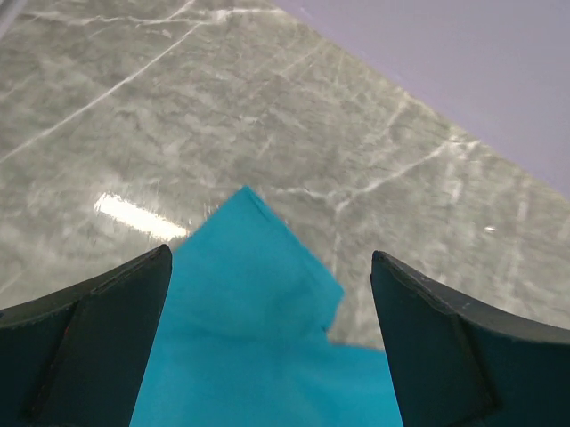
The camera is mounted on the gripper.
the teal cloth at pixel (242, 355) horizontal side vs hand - Left.
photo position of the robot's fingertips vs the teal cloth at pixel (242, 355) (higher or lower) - Higher.
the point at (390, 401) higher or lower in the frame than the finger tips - Lower.
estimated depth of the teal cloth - 305 millimeters.
